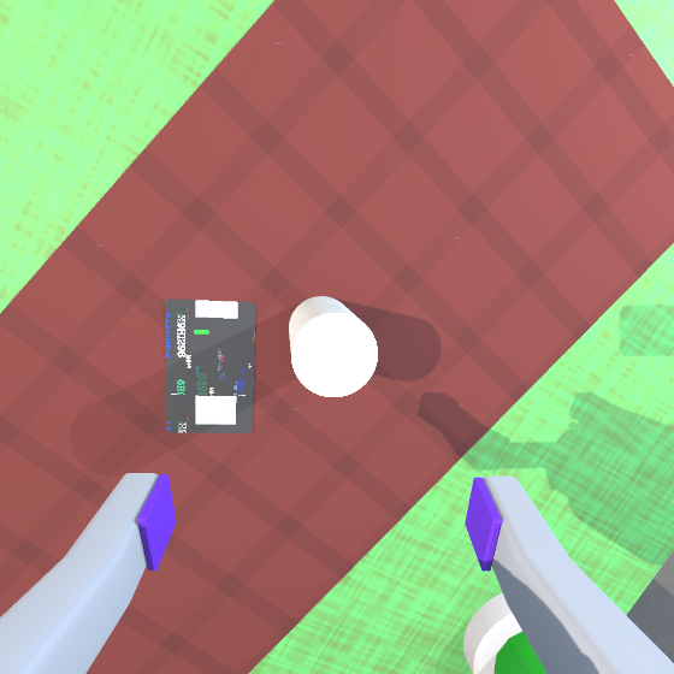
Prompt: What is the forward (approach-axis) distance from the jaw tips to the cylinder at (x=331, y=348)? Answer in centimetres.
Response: The cylinder at (x=331, y=348) is 9.8 centimetres ahead.

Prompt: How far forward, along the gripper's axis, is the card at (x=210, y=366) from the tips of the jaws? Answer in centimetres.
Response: Around 15.6 centimetres forward.

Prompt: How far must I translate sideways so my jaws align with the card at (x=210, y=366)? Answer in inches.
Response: 2.9 inches left to line up with the card at (x=210, y=366).

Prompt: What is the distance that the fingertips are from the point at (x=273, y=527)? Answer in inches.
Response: Close to 8.3 inches.

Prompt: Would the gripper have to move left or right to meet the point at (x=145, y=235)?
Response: The point at (x=145, y=235)? left.

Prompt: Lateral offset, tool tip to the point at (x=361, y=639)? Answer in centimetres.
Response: Roughly 2.5 centimetres right for the point at (x=361, y=639).

